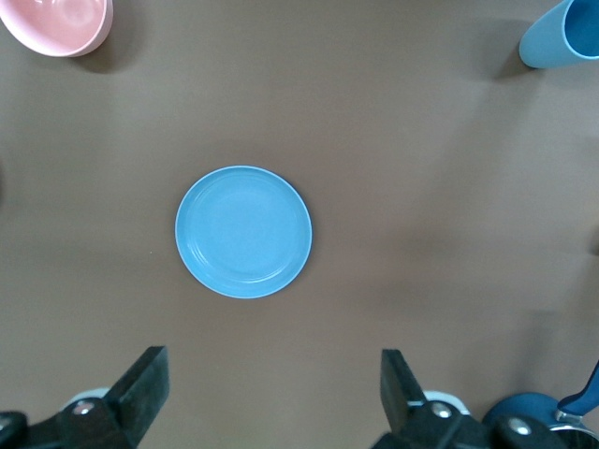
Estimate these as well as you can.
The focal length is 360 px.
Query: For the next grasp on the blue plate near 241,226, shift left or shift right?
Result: left
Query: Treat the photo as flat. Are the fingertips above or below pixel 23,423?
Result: above
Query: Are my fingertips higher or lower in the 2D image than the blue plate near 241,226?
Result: lower
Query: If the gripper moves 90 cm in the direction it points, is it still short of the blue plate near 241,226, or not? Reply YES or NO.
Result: NO
